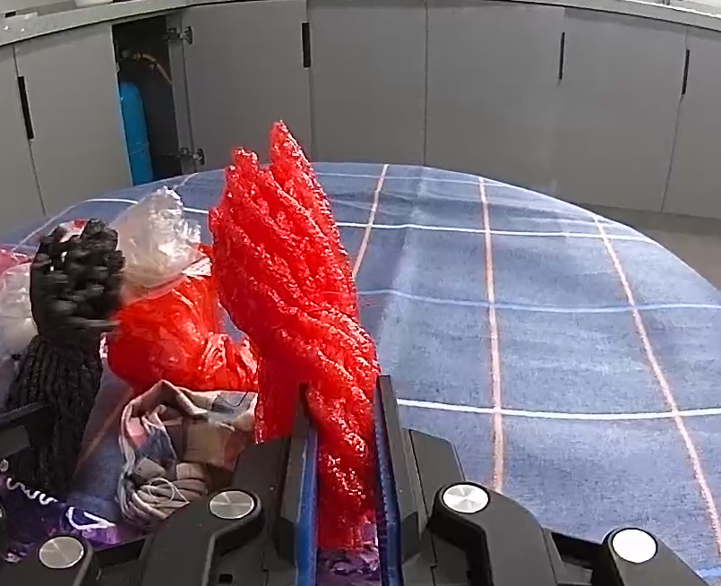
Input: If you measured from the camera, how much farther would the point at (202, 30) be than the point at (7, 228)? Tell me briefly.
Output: by 624 millimetres
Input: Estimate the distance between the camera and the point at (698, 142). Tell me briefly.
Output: About 1570 millimetres from the camera.
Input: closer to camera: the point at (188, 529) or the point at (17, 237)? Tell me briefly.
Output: Should be the point at (188, 529).
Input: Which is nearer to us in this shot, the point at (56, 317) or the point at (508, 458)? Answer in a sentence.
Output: It looks like the point at (56, 317) is nearer.
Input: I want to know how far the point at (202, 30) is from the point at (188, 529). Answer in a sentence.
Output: They're about 1921 millimetres apart.
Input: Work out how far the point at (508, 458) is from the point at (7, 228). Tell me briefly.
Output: Around 1206 millimetres, point to point.
